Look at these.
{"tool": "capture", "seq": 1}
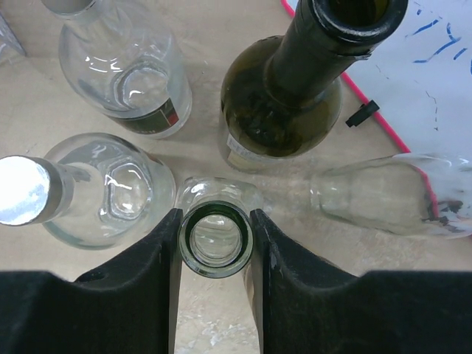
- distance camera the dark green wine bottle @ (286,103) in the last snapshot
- The dark green wine bottle @ (286,103) in the last snapshot is at a depth of 16.4 centimeters.
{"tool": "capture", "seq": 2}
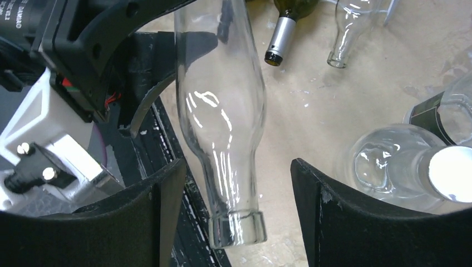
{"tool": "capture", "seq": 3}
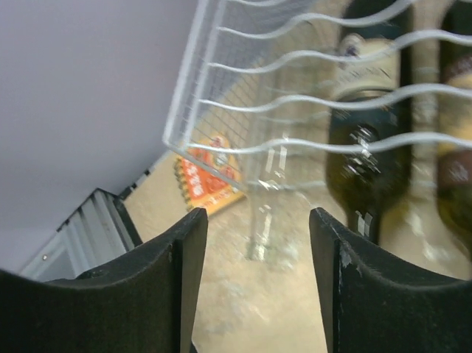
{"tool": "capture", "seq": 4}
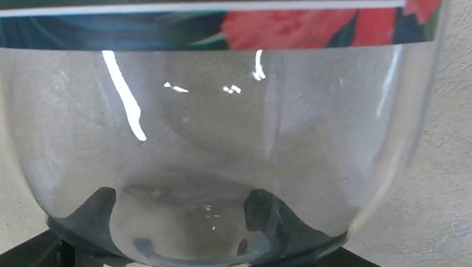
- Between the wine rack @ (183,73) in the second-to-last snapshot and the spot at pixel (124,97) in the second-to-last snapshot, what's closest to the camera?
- Comparing the wine rack @ (183,73) in the second-to-last snapshot with the spot at pixel (124,97) in the second-to-last snapshot, the nearer to the camera is the wine rack @ (183,73) in the second-to-last snapshot.
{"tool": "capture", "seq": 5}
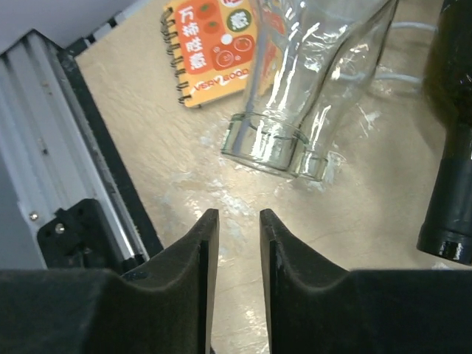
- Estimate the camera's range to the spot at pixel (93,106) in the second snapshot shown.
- The spot at pixel (93,106) in the second snapshot shown is at a depth of 15.3 centimeters.
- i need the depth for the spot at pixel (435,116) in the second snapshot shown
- The z-distance from the camera to the spot at pixel (435,116) in the second snapshot shown is 25.1 centimeters.
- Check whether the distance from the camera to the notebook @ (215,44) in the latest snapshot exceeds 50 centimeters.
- no
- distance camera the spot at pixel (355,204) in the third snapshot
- The range from the camera to the spot at pixel (355,204) in the third snapshot is 25.6 centimeters.
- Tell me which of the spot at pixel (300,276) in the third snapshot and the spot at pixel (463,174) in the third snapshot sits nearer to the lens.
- Of the spot at pixel (300,276) in the third snapshot and the spot at pixel (463,174) in the third snapshot, the one in front from the camera's view is the spot at pixel (463,174) in the third snapshot.
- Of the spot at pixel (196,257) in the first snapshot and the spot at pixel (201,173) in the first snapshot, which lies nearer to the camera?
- Of the spot at pixel (196,257) in the first snapshot and the spot at pixel (201,173) in the first snapshot, the one in front from the camera's view is the spot at pixel (196,257) in the first snapshot.
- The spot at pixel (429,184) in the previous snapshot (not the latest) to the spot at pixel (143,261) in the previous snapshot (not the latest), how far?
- Going straight from the spot at pixel (429,184) in the previous snapshot (not the latest) to the spot at pixel (143,261) in the previous snapshot (not the latest) covers 10.8 centimeters.
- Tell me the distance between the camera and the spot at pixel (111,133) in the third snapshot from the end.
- The image puts the spot at pixel (111,133) in the third snapshot from the end at a depth of 46.5 centimeters.
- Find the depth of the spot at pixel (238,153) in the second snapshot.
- The depth of the spot at pixel (238,153) in the second snapshot is 13.6 centimeters.
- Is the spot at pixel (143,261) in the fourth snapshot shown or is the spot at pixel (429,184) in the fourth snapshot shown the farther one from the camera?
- Between the spot at pixel (143,261) in the fourth snapshot shown and the spot at pixel (429,184) in the fourth snapshot shown, the one lying at greater depth is the spot at pixel (429,184) in the fourth snapshot shown.
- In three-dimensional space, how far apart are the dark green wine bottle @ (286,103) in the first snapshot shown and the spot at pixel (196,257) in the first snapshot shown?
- A straight line from the dark green wine bottle @ (286,103) in the first snapshot shown to the spot at pixel (196,257) in the first snapshot shown would be 8.8 centimeters long.
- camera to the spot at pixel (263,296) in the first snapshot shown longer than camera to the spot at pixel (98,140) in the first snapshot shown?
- no
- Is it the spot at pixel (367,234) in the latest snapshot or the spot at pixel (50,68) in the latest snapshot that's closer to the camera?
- The nearer to the camera, of the spot at pixel (367,234) in the latest snapshot and the spot at pixel (50,68) in the latest snapshot, is the spot at pixel (367,234) in the latest snapshot.
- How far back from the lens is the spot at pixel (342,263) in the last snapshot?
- The distance between the lens and the spot at pixel (342,263) in the last snapshot is 23.7 centimeters.
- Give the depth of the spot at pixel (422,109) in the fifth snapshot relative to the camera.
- Seen from the camera, the spot at pixel (422,109) in the fifth snapshot lies at a depth of 23.5 centimeters.
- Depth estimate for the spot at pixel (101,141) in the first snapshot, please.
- The depth of the spot at pixel (101,141) in the first snapshot is 22.7 centimeters.
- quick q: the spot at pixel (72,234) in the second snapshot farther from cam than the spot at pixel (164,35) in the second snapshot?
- no
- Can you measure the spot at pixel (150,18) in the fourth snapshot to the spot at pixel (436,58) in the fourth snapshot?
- Straight-line distance, the spot at pixel (150,18) in the fourth snapshot to the spot at pixel (436,58) in the fourth snapshot: 9.8 centimeters.
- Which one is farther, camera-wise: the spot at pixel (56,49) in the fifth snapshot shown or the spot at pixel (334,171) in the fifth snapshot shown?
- Given the spot at pixel (56,49) in the fifth snapshot shown and the spot at pixel (334,171) in the fifth snapshot shown, the farther one from the lens is the spot at pixel (56,49) in the fifth snapshot shown.
